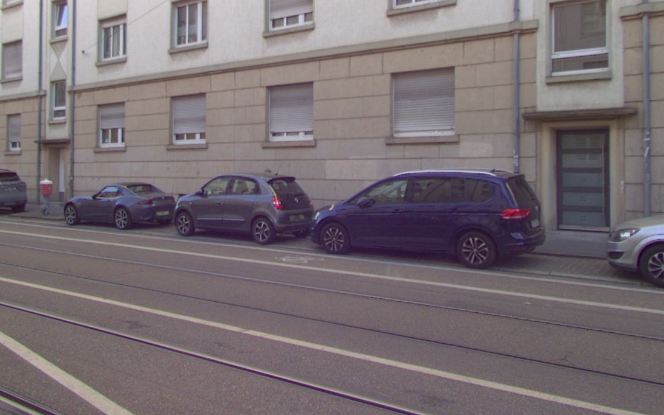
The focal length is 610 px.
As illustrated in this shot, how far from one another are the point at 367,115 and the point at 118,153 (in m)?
10.3

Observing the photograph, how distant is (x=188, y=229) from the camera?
47.9ft

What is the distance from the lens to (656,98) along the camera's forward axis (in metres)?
12.8

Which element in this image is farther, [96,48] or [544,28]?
[96,48]

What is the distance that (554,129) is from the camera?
46.0 feet

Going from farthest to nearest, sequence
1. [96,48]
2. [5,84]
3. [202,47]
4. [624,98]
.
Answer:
[5,84]
[96,48]
[202,47]
[624,98]

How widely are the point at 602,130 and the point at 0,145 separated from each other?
79.4 ft

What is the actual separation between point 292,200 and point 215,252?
2465mm

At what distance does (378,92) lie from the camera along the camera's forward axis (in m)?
15.9

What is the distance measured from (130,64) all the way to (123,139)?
2.74m

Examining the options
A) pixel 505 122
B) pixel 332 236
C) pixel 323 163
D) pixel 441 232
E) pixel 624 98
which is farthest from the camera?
pixel 323 163

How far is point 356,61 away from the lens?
1621cm

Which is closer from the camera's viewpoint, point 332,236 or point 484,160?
point 332,236

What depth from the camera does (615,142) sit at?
1319 centimetres

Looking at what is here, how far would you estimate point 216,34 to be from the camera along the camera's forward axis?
1883cm

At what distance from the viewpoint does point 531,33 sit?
45.5 ft

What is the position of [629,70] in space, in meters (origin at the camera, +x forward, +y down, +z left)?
(12.94, -2.72, -6.01)

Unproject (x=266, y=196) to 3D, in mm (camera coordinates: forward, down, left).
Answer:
(13430, -237, 1483)

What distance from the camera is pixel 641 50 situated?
12836mm

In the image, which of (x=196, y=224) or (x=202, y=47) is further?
(x=202, y=47)

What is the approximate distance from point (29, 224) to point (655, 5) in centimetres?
1752

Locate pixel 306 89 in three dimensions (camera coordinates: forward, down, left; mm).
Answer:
(17350, -3319, 761)

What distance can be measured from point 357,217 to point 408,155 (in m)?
4.26
